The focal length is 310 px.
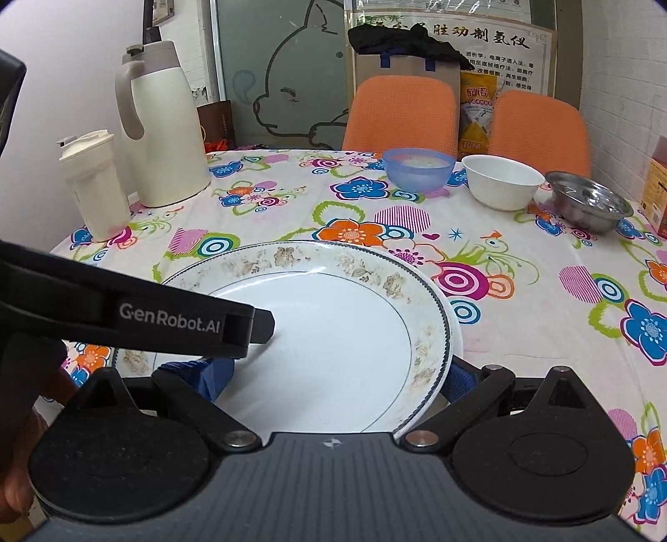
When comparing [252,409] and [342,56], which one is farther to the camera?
[342,56]

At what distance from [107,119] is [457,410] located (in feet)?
2.605

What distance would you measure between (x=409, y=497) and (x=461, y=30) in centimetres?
150.9

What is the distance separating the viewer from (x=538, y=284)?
23.6 cm

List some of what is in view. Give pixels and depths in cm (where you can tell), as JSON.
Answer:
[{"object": "blue bowl", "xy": [418, 169]}, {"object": "small lidded bottle", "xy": [94, 187], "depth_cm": 30.3}, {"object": "white bowl", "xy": [502, 181], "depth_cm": 30.9}, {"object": "tall cream jug", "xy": [163, 125], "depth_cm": 35.6}, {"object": "steel bowl", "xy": [588, 206], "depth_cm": 27.4}]

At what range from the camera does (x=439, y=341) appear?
4.90 inches

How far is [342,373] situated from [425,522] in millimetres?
109

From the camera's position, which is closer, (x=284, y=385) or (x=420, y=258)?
(x=284, y=385)

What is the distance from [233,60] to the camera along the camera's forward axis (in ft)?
4.548

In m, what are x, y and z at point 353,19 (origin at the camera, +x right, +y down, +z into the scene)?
(0.090, -1.151, 1.073)

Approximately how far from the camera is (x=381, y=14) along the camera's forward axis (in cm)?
102.2

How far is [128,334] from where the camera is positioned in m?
0.062

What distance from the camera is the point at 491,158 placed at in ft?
1.270

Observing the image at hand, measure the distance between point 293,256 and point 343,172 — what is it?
1.006 feet

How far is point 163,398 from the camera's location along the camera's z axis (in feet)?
0.238

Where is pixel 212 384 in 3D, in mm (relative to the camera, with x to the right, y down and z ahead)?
(-45, 41, 104)

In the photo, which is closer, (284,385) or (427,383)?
(427,383)

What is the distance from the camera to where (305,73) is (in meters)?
1.343
